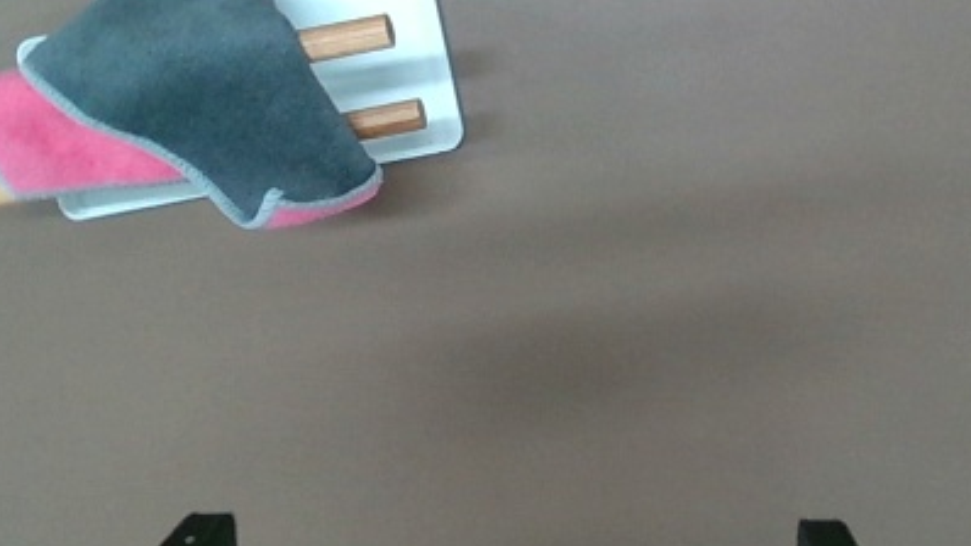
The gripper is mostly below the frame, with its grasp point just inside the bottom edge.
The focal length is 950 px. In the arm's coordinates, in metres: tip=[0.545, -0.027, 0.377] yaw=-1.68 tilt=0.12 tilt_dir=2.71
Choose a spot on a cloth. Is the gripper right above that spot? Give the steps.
Cloth: at (179, 76)
Spot straight below the gripper: (588, 150)
Error right in the picture: about -0.170 m
Error up in the picture: about 0.058 m
Picture right, in the arm's axes = (cos(yaw), sin(yaw)) = (cos(-1.68), sin(-1.68)) = (-0.109, -0.994)
Picture up, in the arm's axes = (-sin(yaw), cos(yaw)) = (0.994, -0.109)
Move = error right * picture right + error up * picture up = -0.170 * (-0.109, -0.994) + 0.058 * (0.994, -0.109) = (0.076, 0.163) m
Goal = tip + move = (0.545, -0.027) + (0.076, 0.163) = (0.621, 0.136) m
Length of the move = sqrt(0.076^2 + 0.163^2) = 0.180 m
Lined up (within 0.02 m)? 0.180 >= 0.02, so no
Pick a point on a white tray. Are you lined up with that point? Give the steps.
White tray: at (413, 69)
Spot straight below the gripper: (588, 150)
Error right in the picture: about -0.098 m
Error up in the picture: about 0.048 m
Picture right, in the arm's axes = (cos(yaw), sin(yaw)) = (cos(-1.68), sin(-1.68)) = (-0.109, -0.994)
Picture up, in the arm's axes = (-sin(yaw), cos(yaw)) = (0.994, -0.109)
Move = error right * picture right + error up * picture up = -0.098 * (-0.109, -0.994) + 0.048 * (0.994, -0.109) = (0.058, 0.092) m
Goal = tip + move = (0.545, -0.027) + (0.058, 0.092) = (0.603, 0.065) m
Length of the move = sqrt(0.058^2 + 0.092^2) = 0.109 m
Lined up (within 0.02 m)? 0.109 >= 0.02, so no
